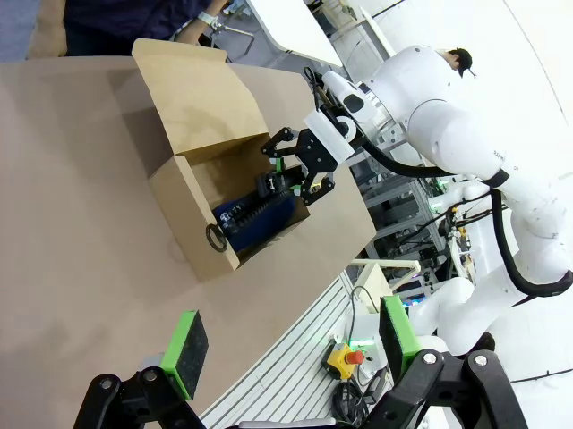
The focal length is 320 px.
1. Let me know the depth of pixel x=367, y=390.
The camera is 92.5 cm from pixel x=367, y=390.
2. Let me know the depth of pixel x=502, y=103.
The camera is 303.2 cm from pixel x=502, y=103.
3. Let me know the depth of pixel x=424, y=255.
The camera is 250.7 cm from pixel x=424, y=255.
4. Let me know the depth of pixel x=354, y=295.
The camera is 108.3 cm from pixel x=354, y=295.
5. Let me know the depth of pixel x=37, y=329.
The camera is 28.1 cm from pixel x=37, y=329.
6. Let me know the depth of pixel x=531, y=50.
The camera is 261.4 cm from pixel x=531, y=50.
